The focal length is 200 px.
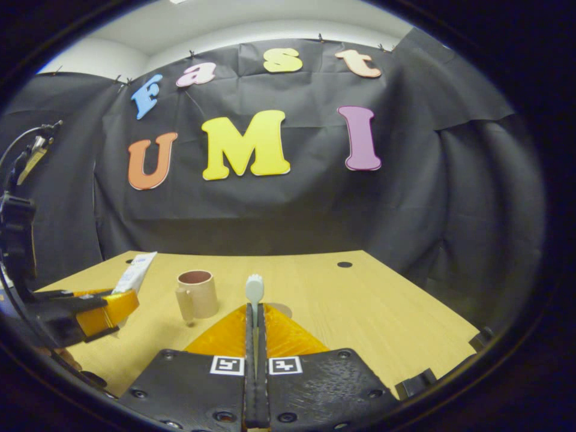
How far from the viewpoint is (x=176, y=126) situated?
0.73m

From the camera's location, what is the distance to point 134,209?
725 millimetres

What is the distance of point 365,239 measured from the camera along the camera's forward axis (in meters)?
0.77

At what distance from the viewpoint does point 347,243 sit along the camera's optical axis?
771mm

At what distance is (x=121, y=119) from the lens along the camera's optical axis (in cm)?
69.4

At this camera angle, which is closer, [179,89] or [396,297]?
[396,297]

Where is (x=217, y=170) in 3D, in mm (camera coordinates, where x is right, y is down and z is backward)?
(-282, -216, -727)

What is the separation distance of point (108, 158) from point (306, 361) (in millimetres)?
1294

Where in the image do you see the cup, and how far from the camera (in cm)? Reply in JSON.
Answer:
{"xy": [197, 302], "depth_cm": 32.0}

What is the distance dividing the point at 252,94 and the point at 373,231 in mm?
861

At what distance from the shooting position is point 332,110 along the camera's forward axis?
2.239 feet

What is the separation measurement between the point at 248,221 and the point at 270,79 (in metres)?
0.77

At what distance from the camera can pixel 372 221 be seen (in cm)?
74.4

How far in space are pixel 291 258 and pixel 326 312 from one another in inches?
14.73

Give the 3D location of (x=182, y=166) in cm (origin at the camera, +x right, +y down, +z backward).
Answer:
(-45.7, -25.4, -72.8)

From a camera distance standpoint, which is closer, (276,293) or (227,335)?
(227,335)

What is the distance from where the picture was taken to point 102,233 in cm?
68.3

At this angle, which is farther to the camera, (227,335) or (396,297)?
(396,297)
